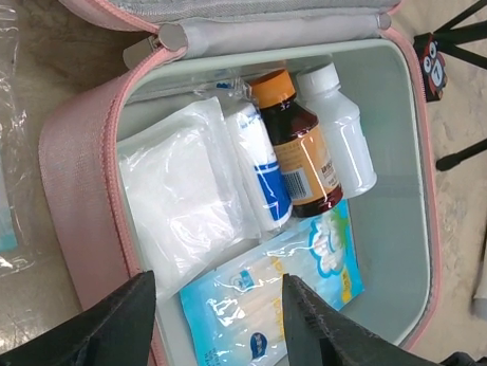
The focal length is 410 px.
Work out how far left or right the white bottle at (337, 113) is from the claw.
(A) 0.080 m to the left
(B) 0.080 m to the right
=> (B)
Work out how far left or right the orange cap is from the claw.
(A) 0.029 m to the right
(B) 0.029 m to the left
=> (A)
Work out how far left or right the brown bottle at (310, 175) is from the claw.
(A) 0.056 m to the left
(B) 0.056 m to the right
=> (B)
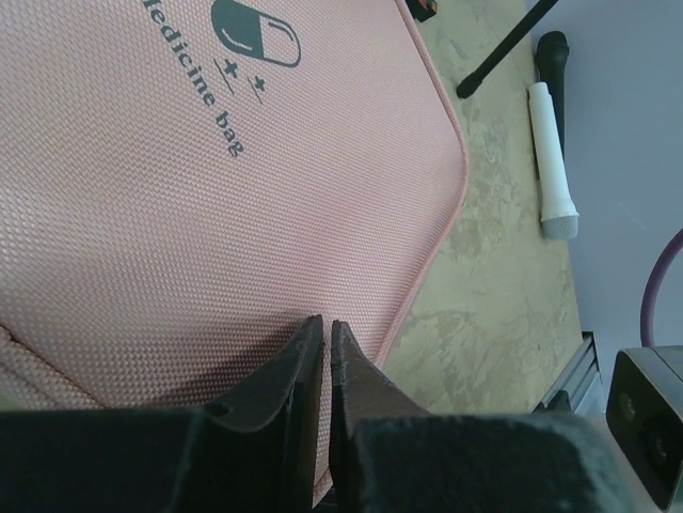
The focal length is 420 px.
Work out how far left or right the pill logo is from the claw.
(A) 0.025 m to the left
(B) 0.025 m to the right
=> (A)
